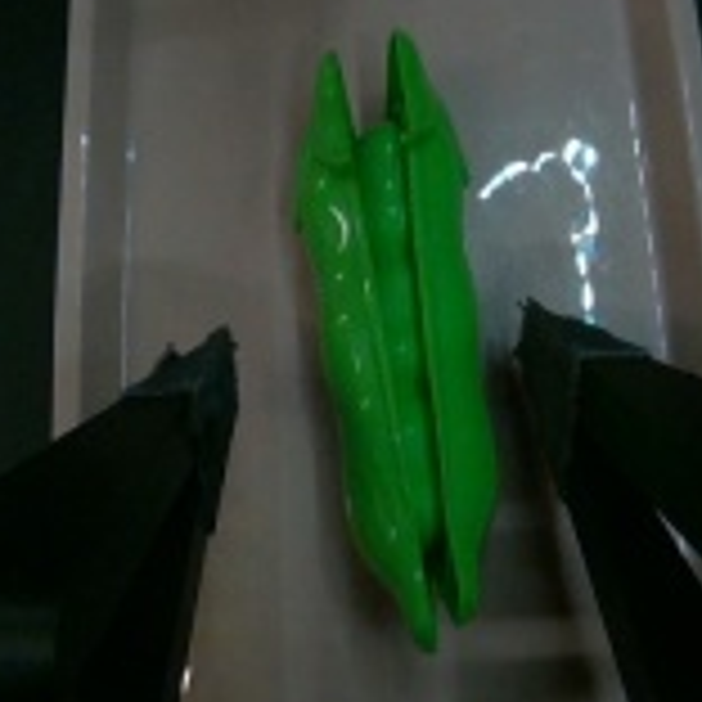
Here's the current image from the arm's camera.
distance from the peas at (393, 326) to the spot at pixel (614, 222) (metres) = 0.058
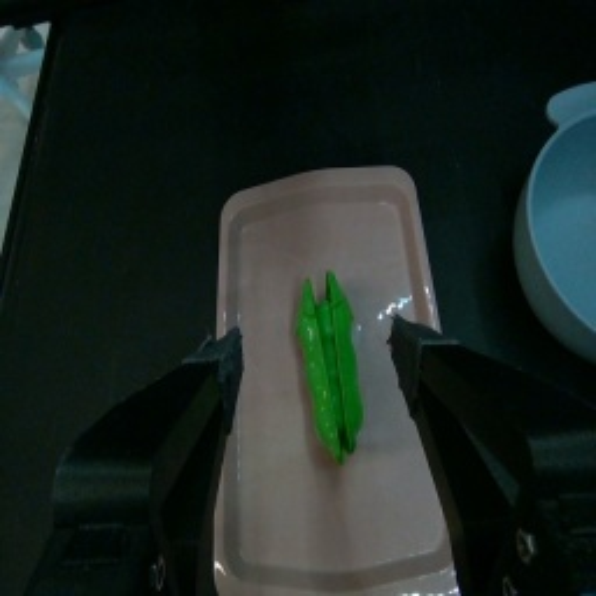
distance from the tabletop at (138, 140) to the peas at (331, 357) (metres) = 0.228
